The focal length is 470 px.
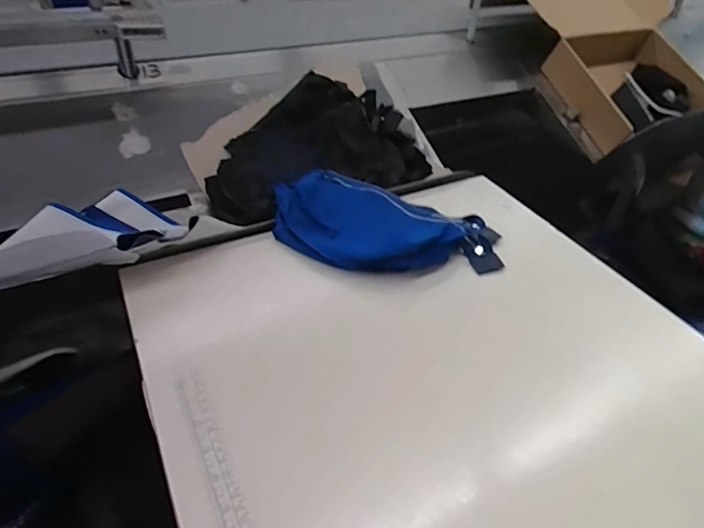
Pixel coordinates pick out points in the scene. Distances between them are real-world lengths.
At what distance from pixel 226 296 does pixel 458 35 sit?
1.01 meters

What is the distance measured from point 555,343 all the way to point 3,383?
2.697 ft

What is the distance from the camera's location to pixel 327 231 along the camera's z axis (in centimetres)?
58.7

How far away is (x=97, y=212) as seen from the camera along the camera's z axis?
624 millimetres

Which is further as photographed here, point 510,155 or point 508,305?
point 510,155

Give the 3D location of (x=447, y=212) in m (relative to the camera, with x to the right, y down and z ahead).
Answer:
(0.137, -0.074, 0.677)

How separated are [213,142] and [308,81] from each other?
20.9cm

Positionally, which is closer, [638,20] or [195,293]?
[195,293]

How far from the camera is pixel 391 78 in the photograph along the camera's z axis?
3.116 feet

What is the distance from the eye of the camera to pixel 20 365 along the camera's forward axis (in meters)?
0.75

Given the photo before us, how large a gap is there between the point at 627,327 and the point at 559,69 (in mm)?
744

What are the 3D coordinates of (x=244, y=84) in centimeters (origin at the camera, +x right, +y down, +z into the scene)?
(-18.2, -30.4, 79.7)

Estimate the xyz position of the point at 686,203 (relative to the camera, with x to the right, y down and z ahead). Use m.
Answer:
(0.984, -0.177, 1.389)

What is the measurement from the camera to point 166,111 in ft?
2.40

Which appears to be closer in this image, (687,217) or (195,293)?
(195,293)

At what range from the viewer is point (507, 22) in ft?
3.53

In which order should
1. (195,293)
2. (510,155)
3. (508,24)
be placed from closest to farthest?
(195,293) → (508,24) → (510,155)

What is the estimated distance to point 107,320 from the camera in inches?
30.48

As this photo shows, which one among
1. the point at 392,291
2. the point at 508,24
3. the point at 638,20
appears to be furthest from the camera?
the point at 638,20

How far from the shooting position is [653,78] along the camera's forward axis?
1100mm

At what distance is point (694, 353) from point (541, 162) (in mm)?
1463

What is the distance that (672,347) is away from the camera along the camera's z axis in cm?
52.7

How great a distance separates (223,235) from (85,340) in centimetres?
39.3
